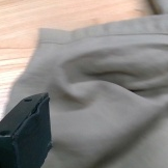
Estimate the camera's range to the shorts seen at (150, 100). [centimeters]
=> The depth is 15.8 centimeters.
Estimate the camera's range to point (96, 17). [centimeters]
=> The depth is 19.6 centimeters.
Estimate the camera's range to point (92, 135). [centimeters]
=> The depth is 14.0 centimeters.
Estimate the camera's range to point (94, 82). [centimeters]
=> The depth is 16.7 centimeters.
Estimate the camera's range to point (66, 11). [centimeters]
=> The depth is 20.0 centimeters.
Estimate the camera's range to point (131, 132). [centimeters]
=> The depth is 14.1 centimeters.
